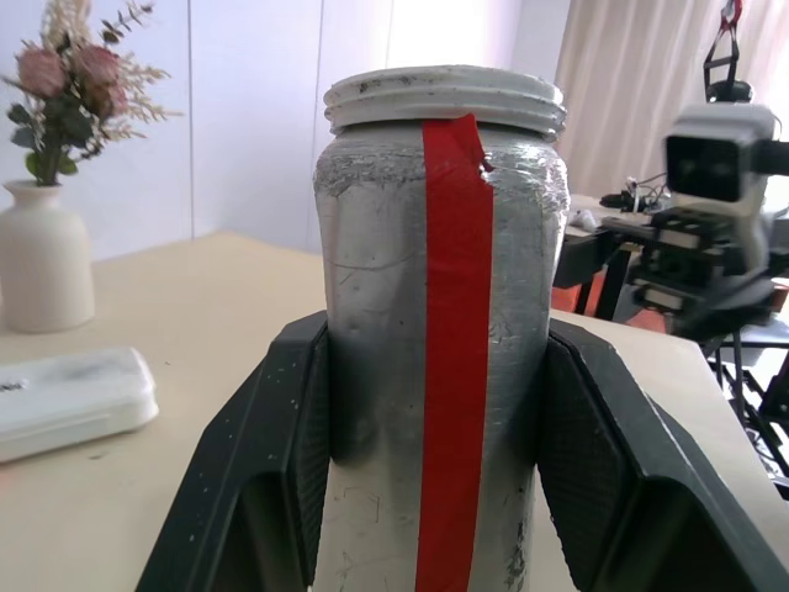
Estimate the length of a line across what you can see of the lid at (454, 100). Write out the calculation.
Actual size ≈ 3.8 cm
Endpoints: (324, 96), (561, 104)
Size in the image = √((561 − 324)² + (104 − 96)²) = 237 px
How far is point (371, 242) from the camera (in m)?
0.074
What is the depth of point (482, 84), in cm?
7.0
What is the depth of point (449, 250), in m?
0.070
